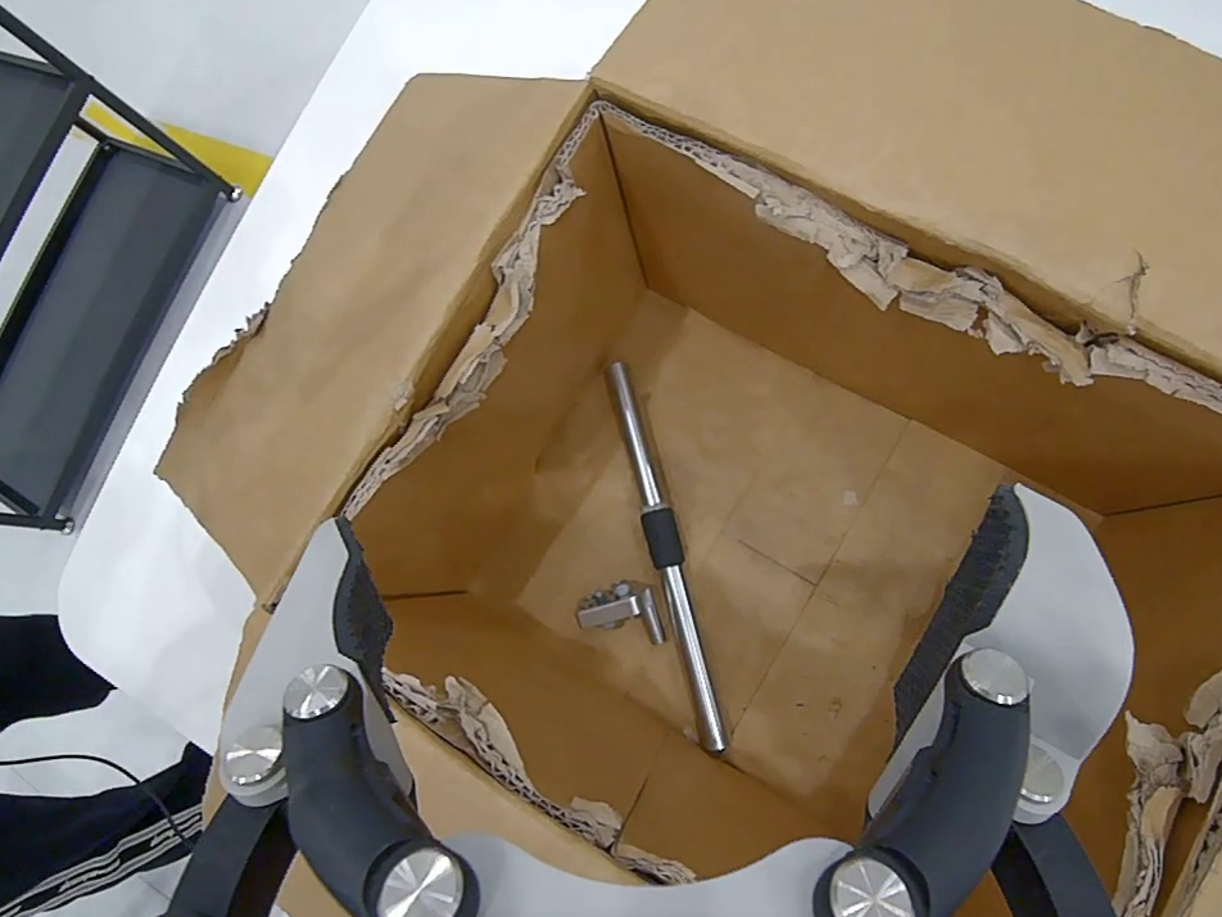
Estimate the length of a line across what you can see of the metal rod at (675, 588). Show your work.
Real size ≈ 23.0 cm
Opposite edges: (619, 362), (716, 752)
Size in the image = √((716 - 619)² + (752 - 362)²) = 402 px
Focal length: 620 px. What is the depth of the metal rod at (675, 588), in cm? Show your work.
Depth = focal length · real size / size in the image = 620 · 23.0 / 402 = 35.5 cm
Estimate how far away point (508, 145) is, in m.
0.241
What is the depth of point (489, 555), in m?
0.370
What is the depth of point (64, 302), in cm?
116.6
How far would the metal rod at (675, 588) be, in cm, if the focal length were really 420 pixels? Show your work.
Depth = focal length · real size / size in the image = 420 · 23.0 / 402 = 24.0 cm
